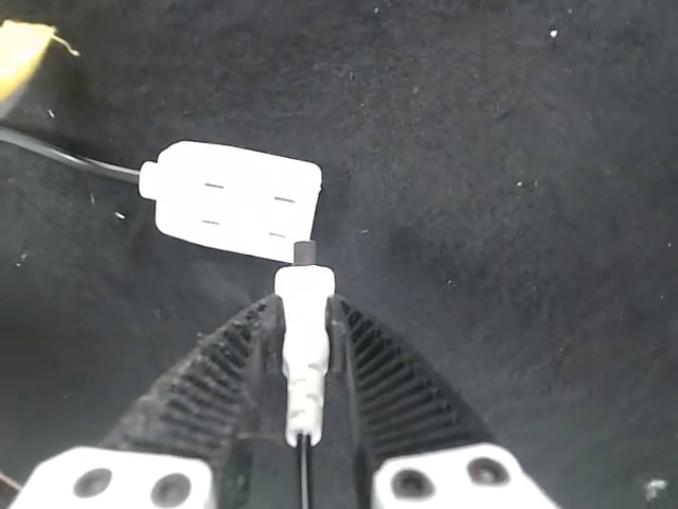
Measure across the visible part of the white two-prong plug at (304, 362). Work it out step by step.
Real span: about 4.4 cm
Opposite edges: (304, 266), (304, 435)
Span in the image = 435 - 266 = 169 px
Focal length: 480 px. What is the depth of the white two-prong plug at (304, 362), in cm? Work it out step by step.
Distance from the camera = focal length * real span / span in the image = 480 * 4.4 / 169 = 12.5 cm
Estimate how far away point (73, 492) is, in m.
0.071
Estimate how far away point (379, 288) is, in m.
0.175
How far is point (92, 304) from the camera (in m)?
0.181
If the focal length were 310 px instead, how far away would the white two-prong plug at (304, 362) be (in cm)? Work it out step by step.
Distance from the camera = focal length * real span / span in the image = 310 * 4.4 / 169 = 8.1 cm
